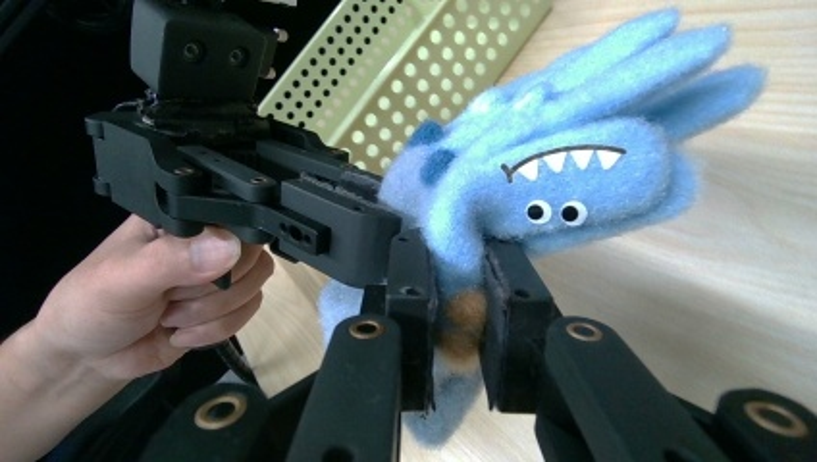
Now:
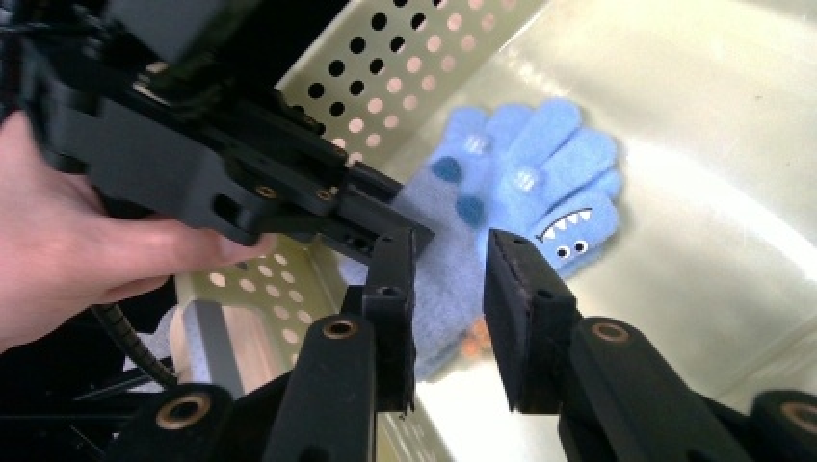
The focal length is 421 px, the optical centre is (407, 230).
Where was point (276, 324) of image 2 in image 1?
hidden
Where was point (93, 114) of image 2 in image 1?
moved
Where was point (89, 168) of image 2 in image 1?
moved
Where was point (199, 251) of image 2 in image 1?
moved
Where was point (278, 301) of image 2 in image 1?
hidden
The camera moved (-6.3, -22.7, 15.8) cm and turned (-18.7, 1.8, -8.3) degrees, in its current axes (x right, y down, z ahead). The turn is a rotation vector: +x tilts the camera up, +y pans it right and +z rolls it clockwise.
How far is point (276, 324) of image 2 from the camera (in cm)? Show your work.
Same point in image 1: hidden, so can't triangulate
Estimated depth ≈ 20.6 cm
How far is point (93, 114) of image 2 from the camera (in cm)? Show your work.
Same point in image 1: it moved, so can't triangulate
Estimated depth ≈ 11.7 cm
